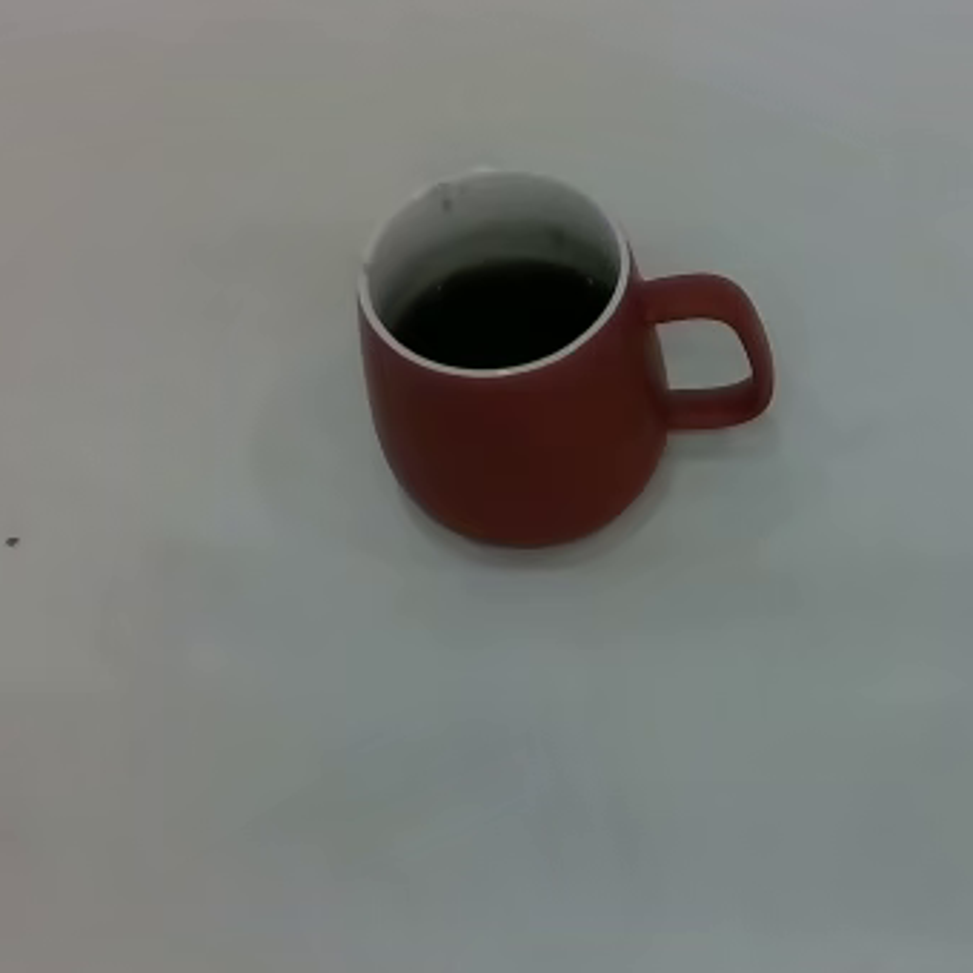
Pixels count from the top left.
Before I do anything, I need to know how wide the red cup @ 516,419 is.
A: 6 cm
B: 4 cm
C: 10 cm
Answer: C
